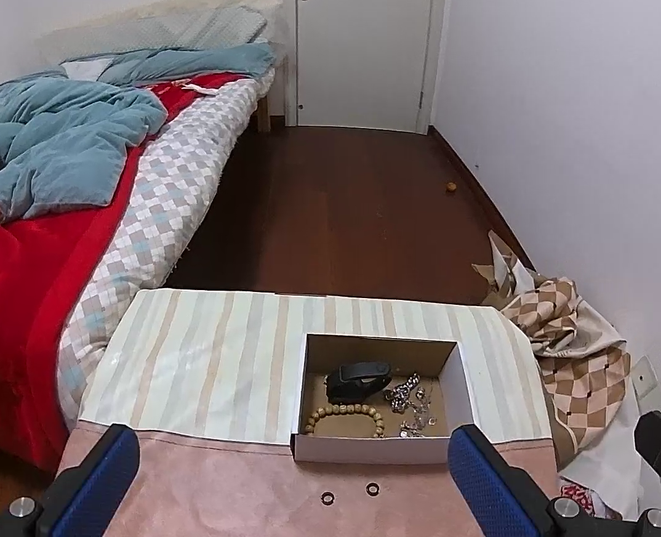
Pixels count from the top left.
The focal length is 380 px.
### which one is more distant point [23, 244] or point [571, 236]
point [571, 236]

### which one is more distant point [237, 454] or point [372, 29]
point [372, 29]

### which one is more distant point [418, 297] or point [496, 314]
point [418, 297]

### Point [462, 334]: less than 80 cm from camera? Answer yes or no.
yes

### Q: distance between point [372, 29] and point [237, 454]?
approx. 223.4 cm

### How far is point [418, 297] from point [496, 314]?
approx. 65.9 cm

